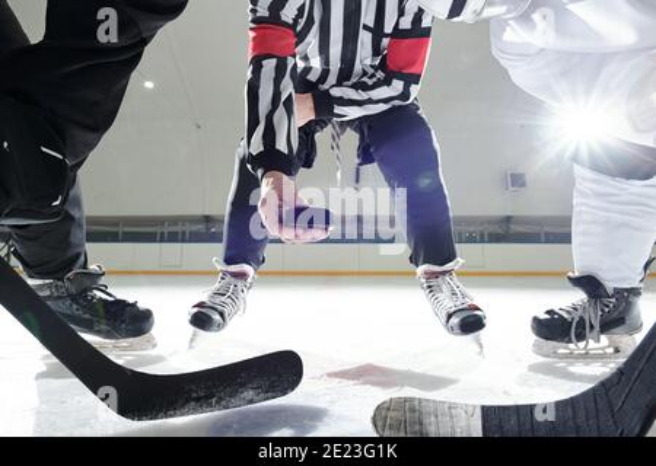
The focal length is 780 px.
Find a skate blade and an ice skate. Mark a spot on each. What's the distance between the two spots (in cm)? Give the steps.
Skate blade: at (589, 353), depth ≈ 174.1 cm
Ice skate: at (98, 310), depth ≈ 176.6 cm
Offset in the image plane ≈ 110.8 cm
Depth offset = 176.6 − 174.1 = 2.5 cm
Distance = √(offset in the image plane² + depth offset²) = √(110.8² + 2.5²) = 110.8 cm
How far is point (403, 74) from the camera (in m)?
1.951
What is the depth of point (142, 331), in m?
1.779
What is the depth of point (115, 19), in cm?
126.5
